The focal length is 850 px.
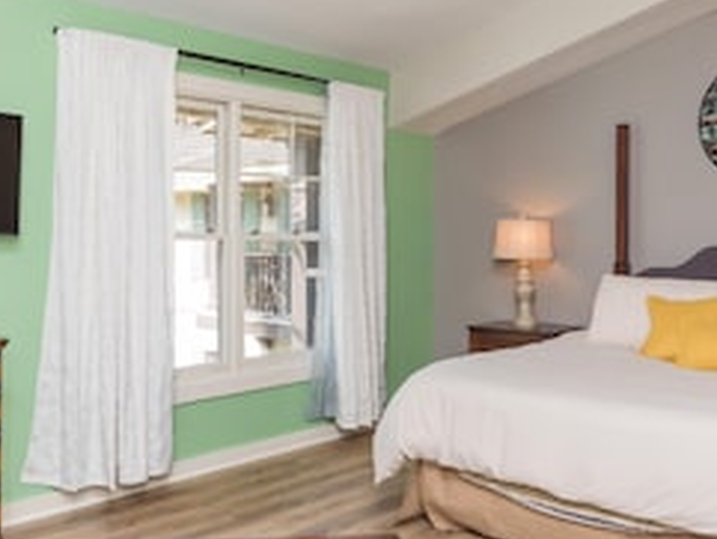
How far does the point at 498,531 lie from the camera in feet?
11.4

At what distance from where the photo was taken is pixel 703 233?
4.88 m

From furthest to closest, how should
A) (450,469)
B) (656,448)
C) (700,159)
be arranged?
(700,159) > (450,469) > (656,448)

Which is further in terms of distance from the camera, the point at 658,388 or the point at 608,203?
the point at 608,203

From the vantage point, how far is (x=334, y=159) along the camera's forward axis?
5.09m

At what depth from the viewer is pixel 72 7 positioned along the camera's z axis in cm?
378

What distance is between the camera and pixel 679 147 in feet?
16.3

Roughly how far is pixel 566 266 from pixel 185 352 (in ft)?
7.93

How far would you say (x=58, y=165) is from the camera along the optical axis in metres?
3.72

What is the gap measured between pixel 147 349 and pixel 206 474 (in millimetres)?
851

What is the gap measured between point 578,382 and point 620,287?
131cm

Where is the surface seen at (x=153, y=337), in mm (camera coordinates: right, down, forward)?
(-1011, 329, 4076)

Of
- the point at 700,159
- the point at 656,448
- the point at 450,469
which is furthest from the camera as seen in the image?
the point at 700,159

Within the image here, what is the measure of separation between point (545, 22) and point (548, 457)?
2.62 metres

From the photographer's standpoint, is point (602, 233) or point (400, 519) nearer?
point (400, 519)

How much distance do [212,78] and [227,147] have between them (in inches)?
15.2

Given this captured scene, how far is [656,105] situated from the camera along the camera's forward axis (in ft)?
16.5

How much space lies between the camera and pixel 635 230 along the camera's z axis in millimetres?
5112

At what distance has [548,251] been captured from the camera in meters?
5.20

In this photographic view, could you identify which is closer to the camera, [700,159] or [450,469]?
[450,469]

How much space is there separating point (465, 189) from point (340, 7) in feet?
5.93

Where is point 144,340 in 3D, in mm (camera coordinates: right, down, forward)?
(-1041, 339, 4019)

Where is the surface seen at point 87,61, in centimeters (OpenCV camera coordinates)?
(-125, -96, 376)
